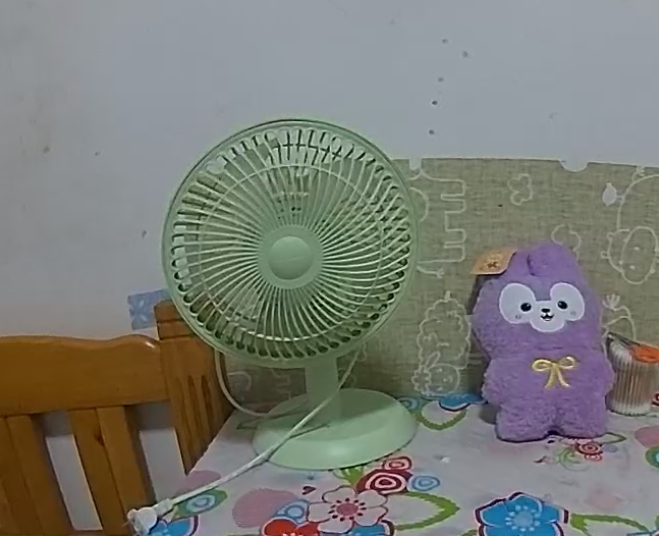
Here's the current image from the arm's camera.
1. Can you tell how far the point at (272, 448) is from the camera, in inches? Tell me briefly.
From the viewpoint of this photo, the point at (272, 448) is 24 inches away.
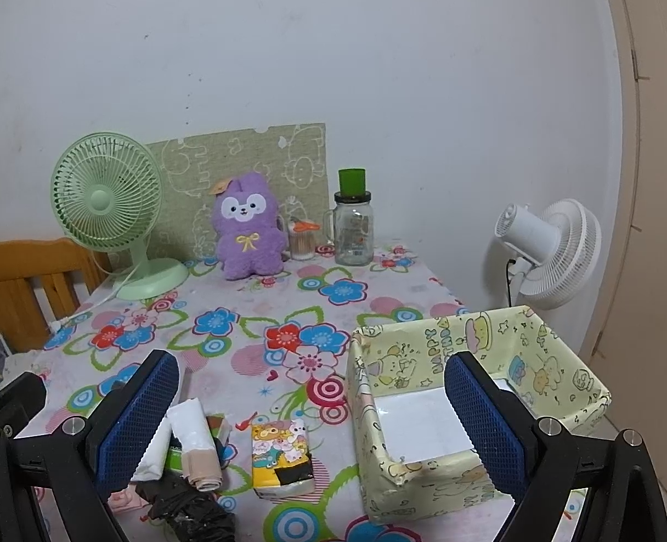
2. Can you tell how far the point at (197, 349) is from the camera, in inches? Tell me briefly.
From the viewpoint of this photo, the point at (197, 349) is 17 inches away.
